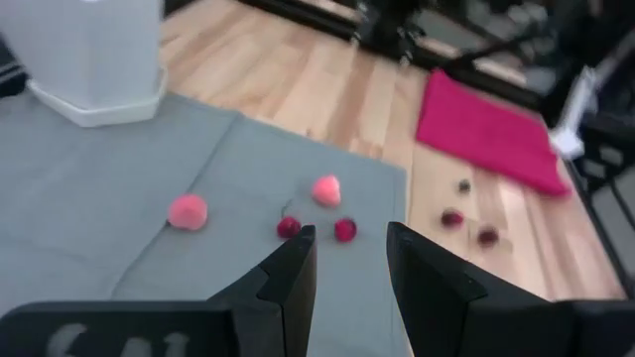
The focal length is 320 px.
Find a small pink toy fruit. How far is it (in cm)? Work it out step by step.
Location: (189, 207)
Edges: (169, 209), (206, 214)
Size in pixels = sqrt((206 - 169)**2 + (214 - 209)**2) = 37 px
Real size ~ 3.1 cm
Depth = focal length * real size / size in pixels = 320 * 3.1 / 37 = 26.8 cm
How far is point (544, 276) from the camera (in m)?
0.366
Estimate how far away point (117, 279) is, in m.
0.245
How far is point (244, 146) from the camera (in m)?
0.377
